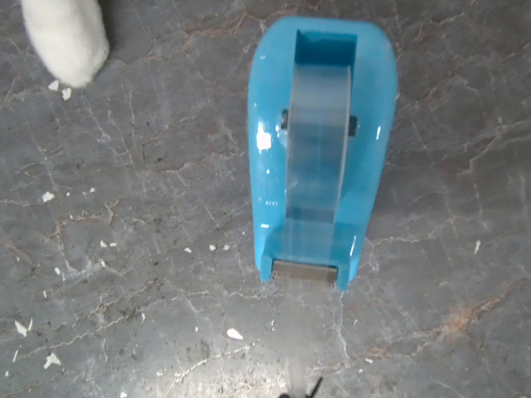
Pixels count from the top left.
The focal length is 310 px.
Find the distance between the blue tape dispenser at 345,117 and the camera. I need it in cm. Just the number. 9.9
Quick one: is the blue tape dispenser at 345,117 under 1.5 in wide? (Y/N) N
